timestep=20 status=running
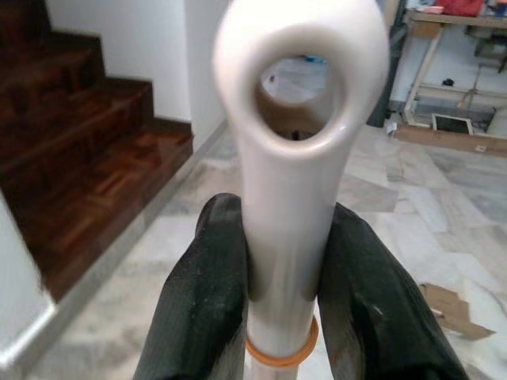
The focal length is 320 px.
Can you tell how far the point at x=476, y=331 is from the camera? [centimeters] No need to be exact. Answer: 89
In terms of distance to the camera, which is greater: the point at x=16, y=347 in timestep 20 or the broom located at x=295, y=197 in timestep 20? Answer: point at x=16, y=347 in timestep 20
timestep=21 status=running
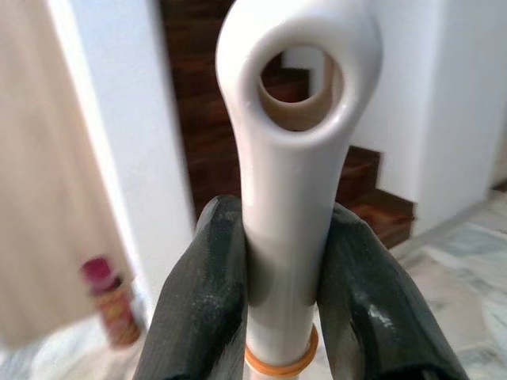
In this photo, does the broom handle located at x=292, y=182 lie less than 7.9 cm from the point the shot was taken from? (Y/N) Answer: Y
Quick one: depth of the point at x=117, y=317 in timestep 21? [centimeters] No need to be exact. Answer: 101
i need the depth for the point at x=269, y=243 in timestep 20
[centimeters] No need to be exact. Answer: 7
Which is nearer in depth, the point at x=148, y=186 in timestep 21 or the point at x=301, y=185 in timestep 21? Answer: point at x=301, y=185 in timestep 21
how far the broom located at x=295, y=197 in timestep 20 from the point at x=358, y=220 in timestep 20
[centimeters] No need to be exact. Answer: 3
